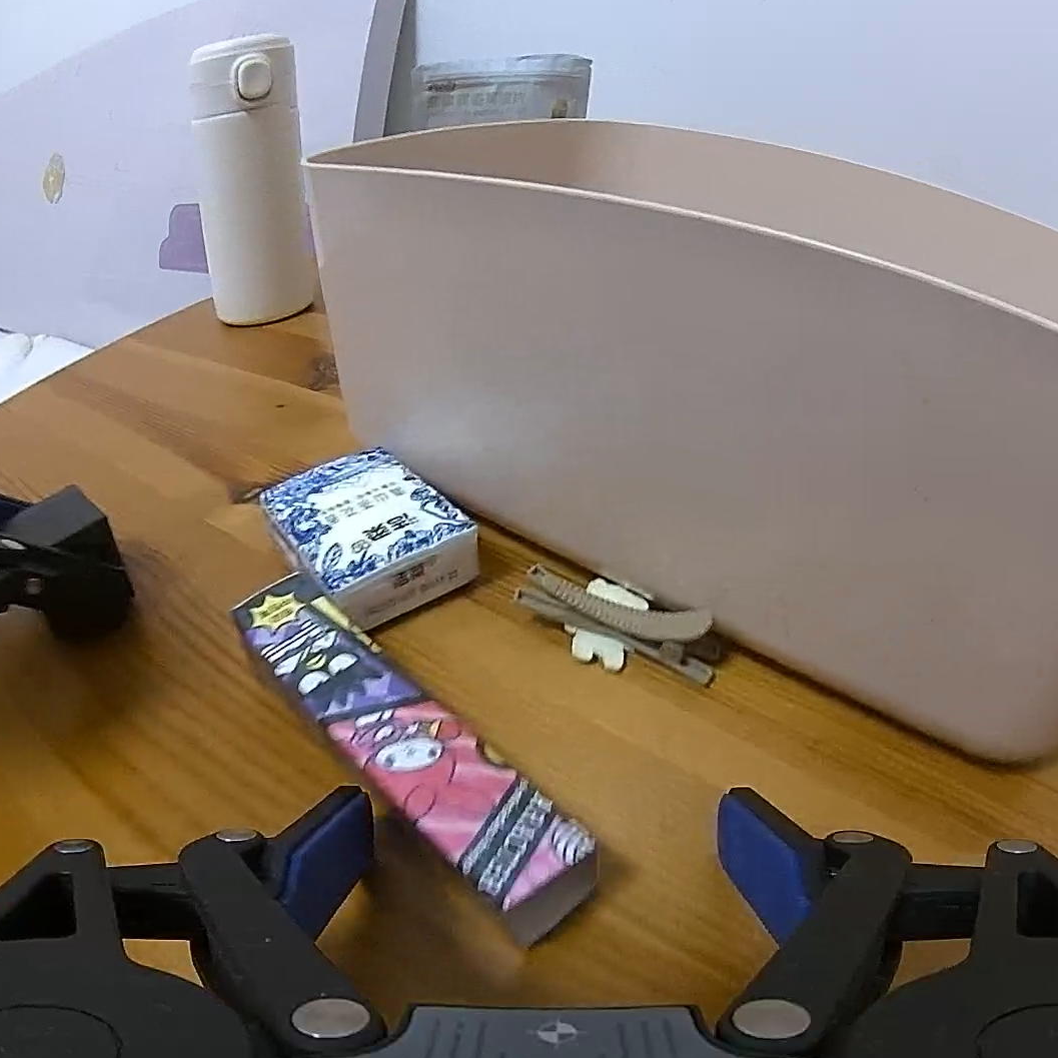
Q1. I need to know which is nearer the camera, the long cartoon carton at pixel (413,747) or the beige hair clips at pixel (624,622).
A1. The long cartoon carton.

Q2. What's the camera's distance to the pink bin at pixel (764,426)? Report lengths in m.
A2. 0.150 m.

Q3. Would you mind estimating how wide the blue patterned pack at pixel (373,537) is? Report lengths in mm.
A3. 51 mm.

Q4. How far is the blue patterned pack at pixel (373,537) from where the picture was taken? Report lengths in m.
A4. 0.208 m.

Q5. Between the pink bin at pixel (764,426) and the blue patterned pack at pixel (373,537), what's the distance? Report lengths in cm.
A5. 11.4 cm.

